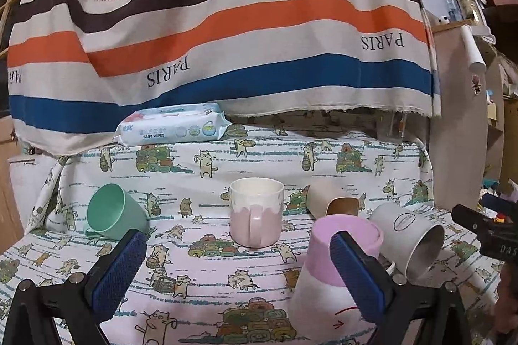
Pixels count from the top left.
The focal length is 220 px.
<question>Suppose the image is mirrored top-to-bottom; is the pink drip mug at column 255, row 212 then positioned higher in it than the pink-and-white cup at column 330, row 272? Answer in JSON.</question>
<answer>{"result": "no"}</answer>
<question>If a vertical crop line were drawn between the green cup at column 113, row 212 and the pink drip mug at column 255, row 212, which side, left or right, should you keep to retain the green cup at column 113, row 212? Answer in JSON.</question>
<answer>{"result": "left"}</answer>
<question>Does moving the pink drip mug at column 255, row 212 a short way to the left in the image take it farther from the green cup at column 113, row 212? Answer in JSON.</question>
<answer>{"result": "no"}</answer>
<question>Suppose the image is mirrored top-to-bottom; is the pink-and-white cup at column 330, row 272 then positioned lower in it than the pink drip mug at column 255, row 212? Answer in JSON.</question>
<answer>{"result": "no"}</answer>
